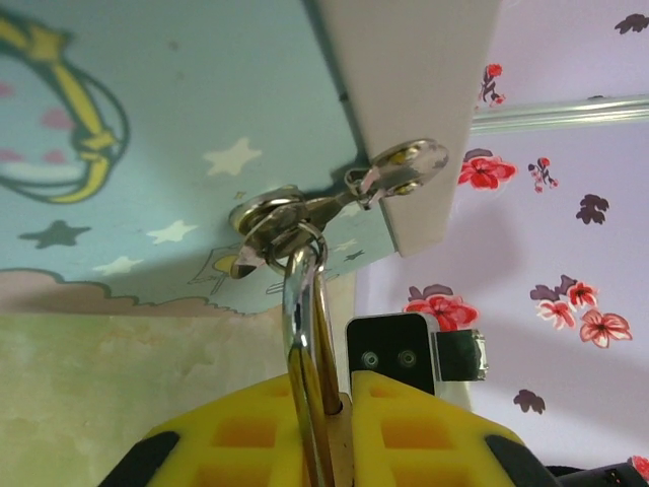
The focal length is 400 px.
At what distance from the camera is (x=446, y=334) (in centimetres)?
18.6

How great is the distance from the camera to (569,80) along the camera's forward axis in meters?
0.657

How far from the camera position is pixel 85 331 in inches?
5.28

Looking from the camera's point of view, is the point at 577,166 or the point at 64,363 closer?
the point at 64,363

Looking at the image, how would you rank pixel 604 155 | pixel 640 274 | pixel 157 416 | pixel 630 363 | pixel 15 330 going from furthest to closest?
pixel 604 155, pixel 640 274, pixel 630 363, pixel 157 416, pixel 15 330

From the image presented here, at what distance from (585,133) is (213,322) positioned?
30.25 inches

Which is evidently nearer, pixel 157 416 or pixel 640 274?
pixel 157 416

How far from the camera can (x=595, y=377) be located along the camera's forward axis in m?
0.583

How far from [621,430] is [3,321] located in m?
0.715

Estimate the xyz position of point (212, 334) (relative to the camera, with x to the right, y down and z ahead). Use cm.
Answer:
(-6.0, 4.9, 21.4)

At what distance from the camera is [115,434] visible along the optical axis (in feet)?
0.480

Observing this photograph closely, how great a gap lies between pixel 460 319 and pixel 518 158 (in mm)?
318

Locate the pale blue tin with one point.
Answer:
[153, 122]

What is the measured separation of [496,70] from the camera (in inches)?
25.78

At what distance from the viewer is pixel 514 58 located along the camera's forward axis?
0.626 m

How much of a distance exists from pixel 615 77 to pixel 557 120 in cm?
10.2

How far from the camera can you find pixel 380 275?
2.335 ft

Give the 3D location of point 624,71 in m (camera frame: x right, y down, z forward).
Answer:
(0.476, -0.273, 0.627)
